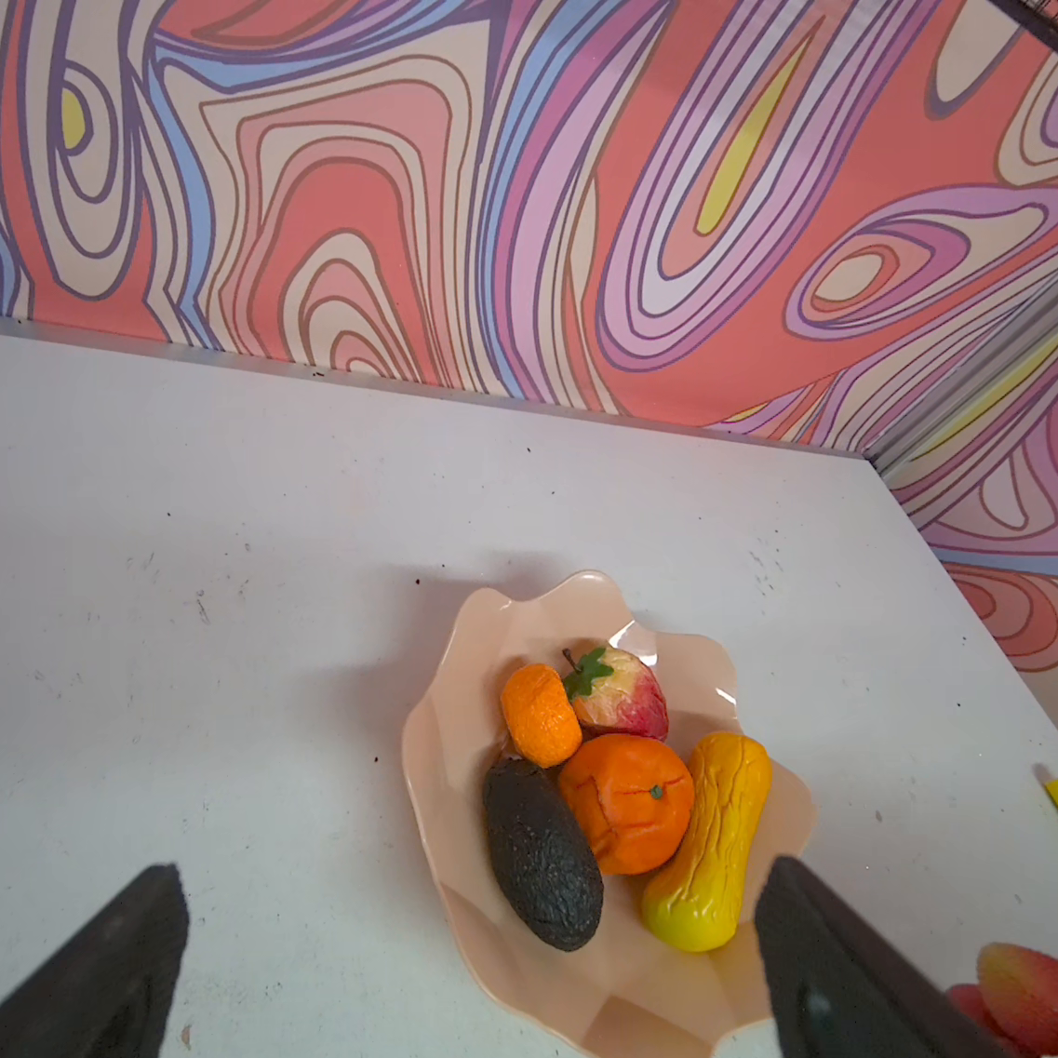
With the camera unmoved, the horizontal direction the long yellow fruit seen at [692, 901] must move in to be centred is left.
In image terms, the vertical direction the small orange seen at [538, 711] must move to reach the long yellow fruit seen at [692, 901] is down.
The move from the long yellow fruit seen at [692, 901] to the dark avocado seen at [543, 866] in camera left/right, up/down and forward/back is 8.0 cm to the left, 2.4 cm up and 1.5 cm back.
